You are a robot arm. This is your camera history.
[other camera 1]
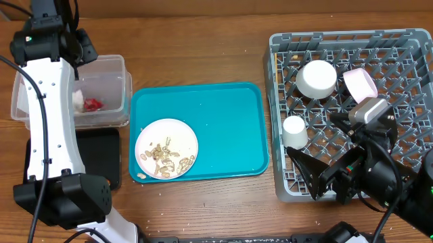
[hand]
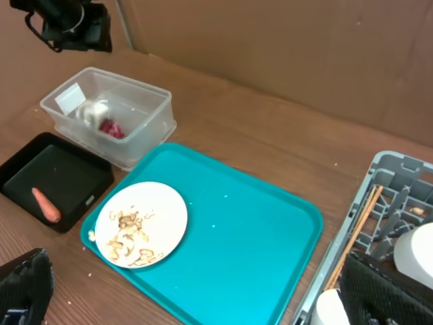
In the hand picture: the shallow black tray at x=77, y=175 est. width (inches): 7.4
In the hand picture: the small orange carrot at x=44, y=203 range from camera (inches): 25.5
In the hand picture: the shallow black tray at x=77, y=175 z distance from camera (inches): 28.9
